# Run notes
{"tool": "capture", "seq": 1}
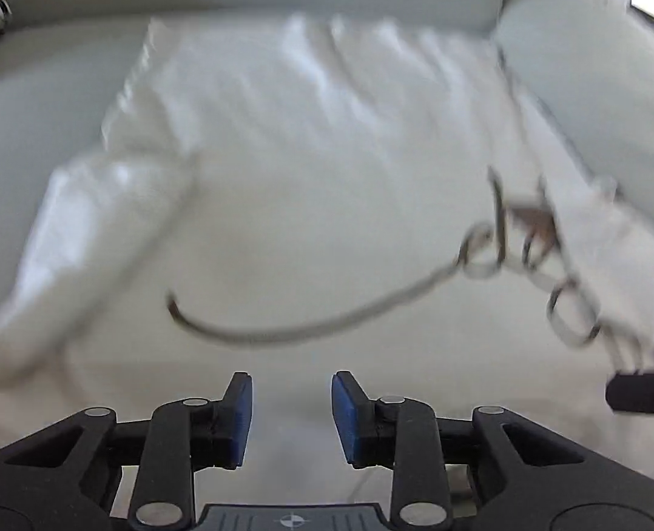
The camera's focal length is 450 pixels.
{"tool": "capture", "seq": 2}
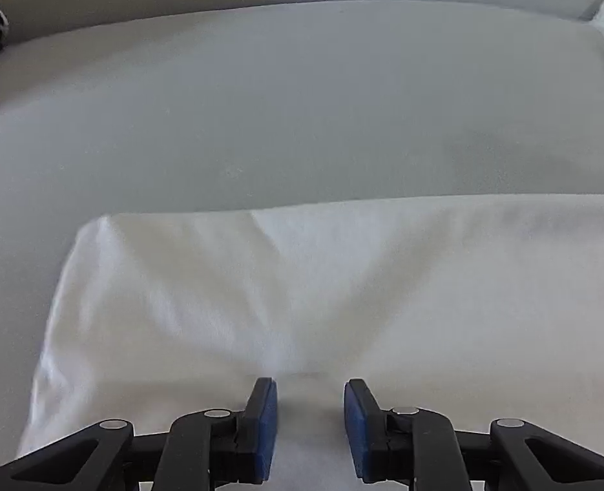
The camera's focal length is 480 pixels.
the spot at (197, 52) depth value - 0.39 m
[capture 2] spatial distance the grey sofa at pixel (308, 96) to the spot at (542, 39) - 0.28 m
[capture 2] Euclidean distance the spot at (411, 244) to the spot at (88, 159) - 0.22 m
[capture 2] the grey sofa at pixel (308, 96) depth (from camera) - 0.33 m
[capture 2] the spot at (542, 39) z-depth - 0.42 m
